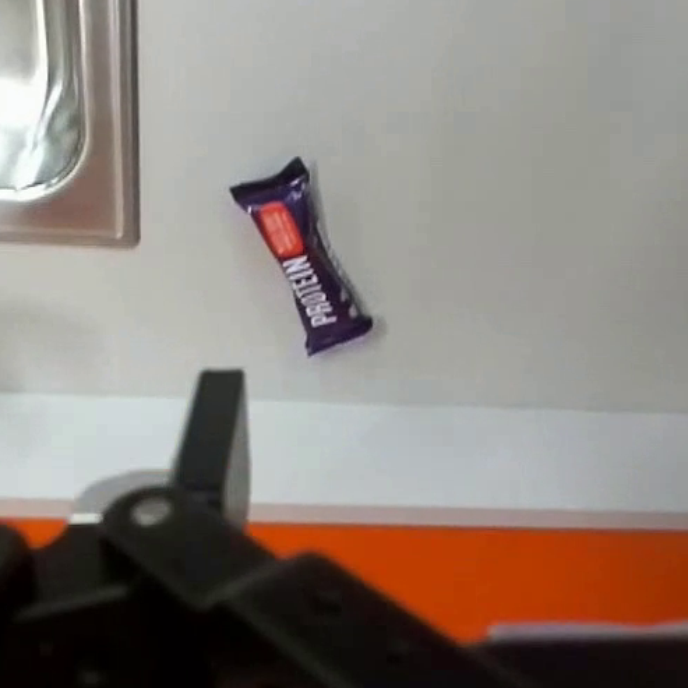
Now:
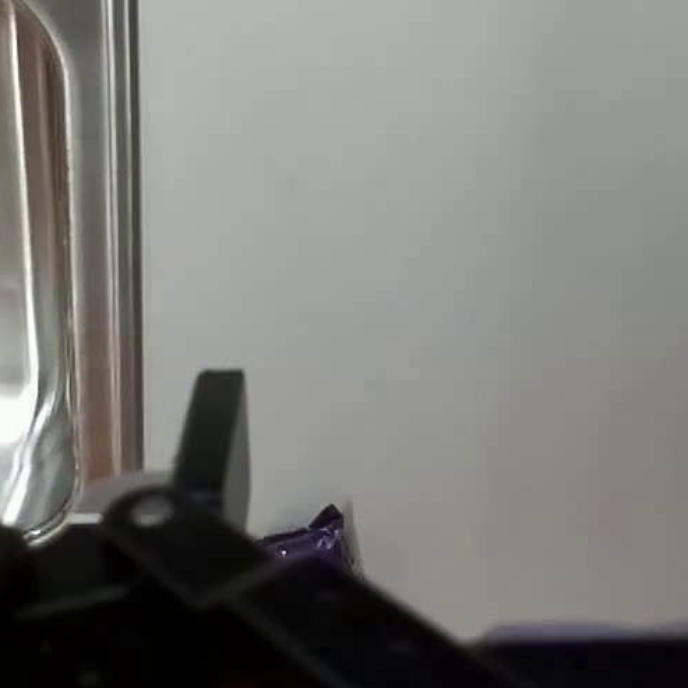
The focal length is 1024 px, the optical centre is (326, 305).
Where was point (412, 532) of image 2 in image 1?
[365, 195]
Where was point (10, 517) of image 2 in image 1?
[26, 179]
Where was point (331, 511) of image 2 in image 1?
[297, 165]
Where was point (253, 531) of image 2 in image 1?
[229, 189]
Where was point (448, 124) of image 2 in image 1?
out of view
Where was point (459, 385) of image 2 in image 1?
[405, 56]
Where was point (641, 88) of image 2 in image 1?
out of view
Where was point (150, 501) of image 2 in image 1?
on the gripper
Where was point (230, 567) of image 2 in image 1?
on the gripper
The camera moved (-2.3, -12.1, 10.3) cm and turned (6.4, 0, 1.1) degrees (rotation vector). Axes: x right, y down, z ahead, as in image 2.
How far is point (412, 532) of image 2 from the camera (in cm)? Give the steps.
Same point in image 1: (365, 195)
Lens distortion: small
With the camera's turn undone = (365, 195) rotated by (-6.4, 0, -1.1) degrees = (364, 309)
Parallax in y = 309 - 532 = -223 px
Pixels from centre = 309 - 305 = 4 px
Depth = (focal length · move down - pixels from centre · move ahead) / parallax = (1024 · (-12.1) - 4 · 10.3) / (-223) = (-12390.4 - 41.2) / (-223) = -12431.6 / (-223) = 55.7 cm
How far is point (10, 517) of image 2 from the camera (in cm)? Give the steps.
Same point in image 1: (26, 179)
Lens distortion: small
With the camera's turn undone = (26, 179) rotated by (-6.4, 0, -1.1) degrees = (27, 300)
Parallax in y = 300 - 517 = -217 px
Pixels from centre = 300 - 305 = -5 px
Depth = (focal length · move down - pixels from centre · move ahead) / parallax = (1024 · (-12.1) - (-5) · 10.3) / (-217) = (-12390.4 - (-51.5)) / (-217) = -12338.9 / (-217) = 56.9 cm
